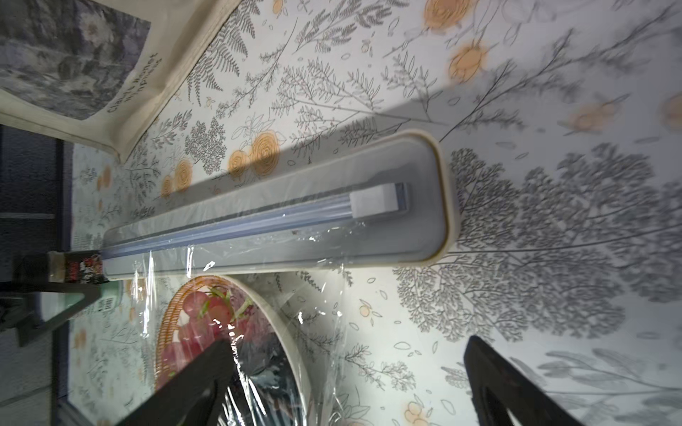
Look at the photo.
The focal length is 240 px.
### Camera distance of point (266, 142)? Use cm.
22.7 centimeters.

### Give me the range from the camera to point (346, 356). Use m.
0.179 meters.

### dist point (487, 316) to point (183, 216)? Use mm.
228 millimeters.

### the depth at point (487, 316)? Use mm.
136 millimeters.

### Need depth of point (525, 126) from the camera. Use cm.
13.0 centimeters.

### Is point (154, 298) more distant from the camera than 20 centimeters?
Yes.

